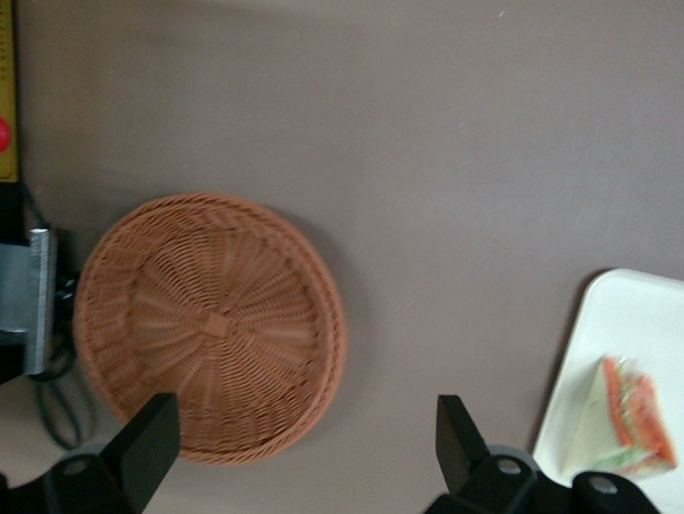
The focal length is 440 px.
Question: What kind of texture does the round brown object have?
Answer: A woven, wicker-like texture

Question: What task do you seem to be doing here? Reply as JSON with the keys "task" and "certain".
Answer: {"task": "possibly moving the food between the two containers", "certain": false}

Question: please estimate depth for the spot at <204, 322>
Use millimetres.
Answer: 490 mm

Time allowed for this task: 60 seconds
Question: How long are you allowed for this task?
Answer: 60 seconds

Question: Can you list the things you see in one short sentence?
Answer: I see a round wicker basket, a wrapped sandwich or sandwich-like item on a white tray, a dark cable, a metal bracket, a yellow panel with a red button, and my black gripper fingers.

